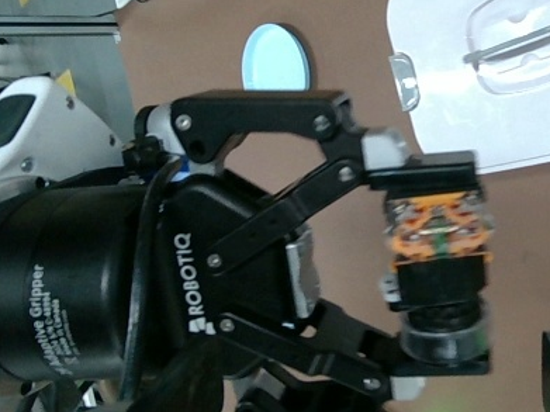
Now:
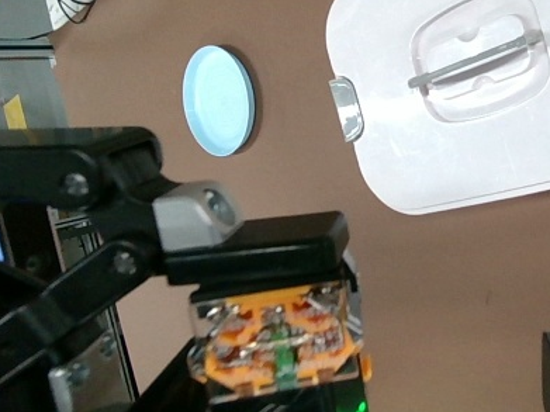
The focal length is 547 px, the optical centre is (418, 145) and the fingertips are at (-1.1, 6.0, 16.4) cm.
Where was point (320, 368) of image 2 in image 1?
[464, 247]
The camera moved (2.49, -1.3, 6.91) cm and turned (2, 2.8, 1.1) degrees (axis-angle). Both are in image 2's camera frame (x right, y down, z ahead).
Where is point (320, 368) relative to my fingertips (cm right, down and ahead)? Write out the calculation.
Match in image 1: (464, 247)
Lens distortion: small
Without the rotation = (464, 247) rotated by (-2, -2.8, -1.1) degrees = (440, 266)
Parallax in x = 440 − 320 = 120 px
Pixels from centre = 440 − 418 = 22 px
Depth = (focal length × move right − pixels from centre × move ahead) / parallax = (547 × 2.49 − 22 × 6.91) / 120 = (1362.03 − 152.02) / 120 = 1210.01 / 120 = 10.1 cm
Right of the camera = (x − centre x) × depth / focal length = (320 − 418) × 10.1 / 547 = -1.8 cm
Down from the camera = (y − centre y) × depth / focal length = (368 − 145) × 10.1 / 547 = 4.1 cm
Offset = (right, down, depth) − fingertips = (-1.8, 4.1, 10.1) − (-1.1, 6.0, 16.4) = (-0.7, -1.9, -6.3) cm
Is that point where the fingertips would close? no
